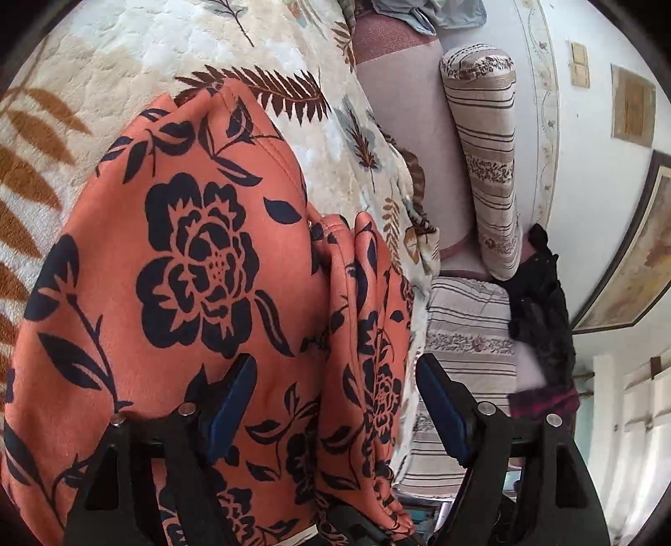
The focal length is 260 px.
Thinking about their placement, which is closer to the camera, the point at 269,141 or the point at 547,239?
the point at 269,141

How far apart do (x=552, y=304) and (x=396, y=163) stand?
27.59 inches

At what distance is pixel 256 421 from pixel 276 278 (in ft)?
0.247

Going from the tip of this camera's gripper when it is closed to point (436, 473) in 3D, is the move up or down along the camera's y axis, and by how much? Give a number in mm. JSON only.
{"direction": "down", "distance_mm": 506}

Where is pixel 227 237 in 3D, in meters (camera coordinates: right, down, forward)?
(-0.049, -0.024, 0.109)

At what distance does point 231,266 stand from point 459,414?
110mm

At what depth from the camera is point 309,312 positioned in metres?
0.150

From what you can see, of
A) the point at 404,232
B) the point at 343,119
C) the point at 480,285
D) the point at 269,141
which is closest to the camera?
the point at 269,141

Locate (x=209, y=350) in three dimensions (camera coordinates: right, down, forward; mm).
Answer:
(-53, 26, 97)

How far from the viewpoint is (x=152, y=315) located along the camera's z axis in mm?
74

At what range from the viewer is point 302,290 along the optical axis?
0.146 metres

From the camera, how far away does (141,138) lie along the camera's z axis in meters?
0.064

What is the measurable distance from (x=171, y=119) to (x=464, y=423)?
0.514 feet

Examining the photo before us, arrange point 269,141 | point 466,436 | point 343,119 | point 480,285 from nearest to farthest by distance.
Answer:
point 466,436, point 269,141, point 343,119, point 480,285

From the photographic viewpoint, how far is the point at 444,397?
7.6cm

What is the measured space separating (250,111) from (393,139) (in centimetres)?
48.3

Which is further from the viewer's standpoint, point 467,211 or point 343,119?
point 467,211

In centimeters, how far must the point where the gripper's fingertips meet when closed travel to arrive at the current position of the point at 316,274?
5.0

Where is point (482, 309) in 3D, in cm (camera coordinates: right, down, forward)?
(50.5, 7.1, 77.6)

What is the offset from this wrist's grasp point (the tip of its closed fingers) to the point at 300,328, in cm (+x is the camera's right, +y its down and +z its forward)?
(-1.9, -1.2, 1.5)

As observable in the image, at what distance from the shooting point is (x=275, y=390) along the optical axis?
0.126m

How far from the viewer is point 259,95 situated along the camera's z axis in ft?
0.501

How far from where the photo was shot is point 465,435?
0.061 m

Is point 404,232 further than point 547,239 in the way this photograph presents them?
No

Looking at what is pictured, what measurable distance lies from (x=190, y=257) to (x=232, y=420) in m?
0.065

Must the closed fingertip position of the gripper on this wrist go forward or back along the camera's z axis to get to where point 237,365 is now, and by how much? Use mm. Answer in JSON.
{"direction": "back", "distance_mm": 34}

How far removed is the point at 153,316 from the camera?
74mm
